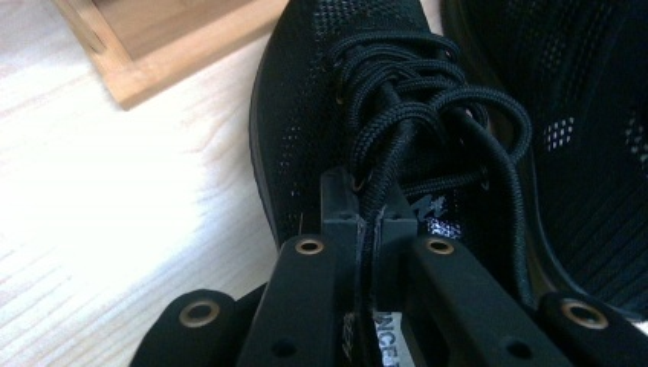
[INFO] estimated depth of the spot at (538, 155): 16.5 centimeters
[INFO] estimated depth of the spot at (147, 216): 18.6 centimeters
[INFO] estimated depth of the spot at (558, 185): 15.9 centimeters
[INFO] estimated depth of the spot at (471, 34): 21.1 centimeters
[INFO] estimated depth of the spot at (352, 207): 8.7 centimeters
